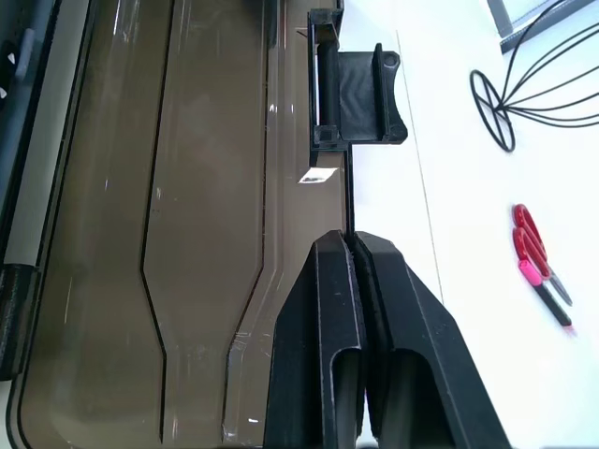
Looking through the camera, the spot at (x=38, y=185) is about 0.114 m away.
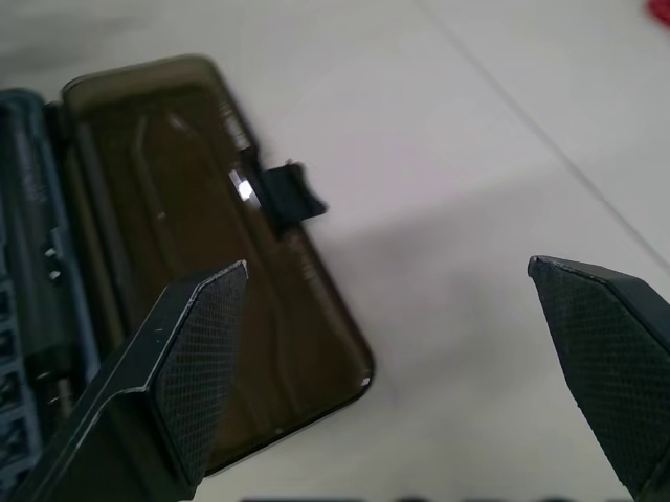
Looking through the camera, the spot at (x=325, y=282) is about 0.180 m away.
